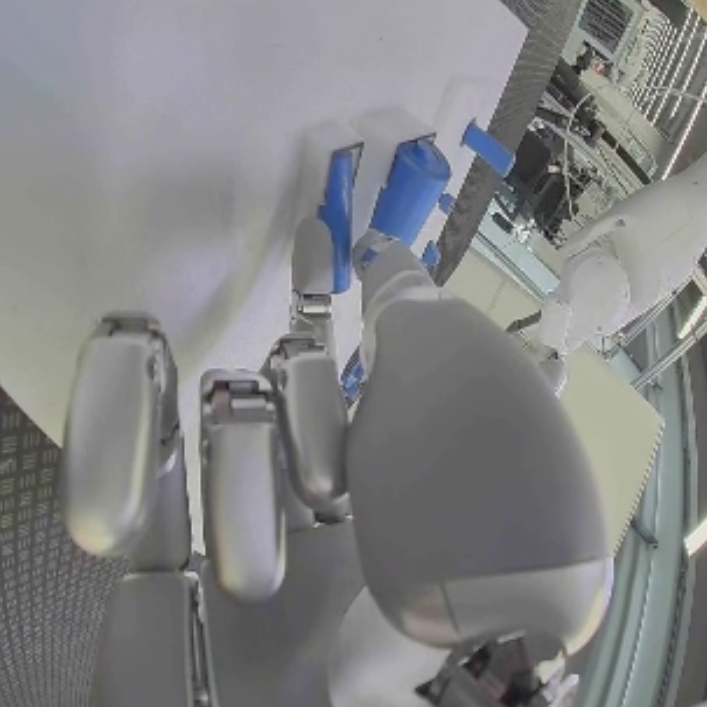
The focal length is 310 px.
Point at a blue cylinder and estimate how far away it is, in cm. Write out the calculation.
Position in the image: (418, 173)
Opposite edges: (387, 179), (437, 200)
Size in the image = √((437 − 387)² + (200 − 179)²) = 54 px
True size ≈ 2.4 cm
Distance from the camera = focal length × true size ÷ size in the image = 310 × 2.4 ÷ 54 = 13.8 cm
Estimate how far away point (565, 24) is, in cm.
33.7
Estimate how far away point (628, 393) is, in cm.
107.6
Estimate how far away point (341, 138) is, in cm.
10.9
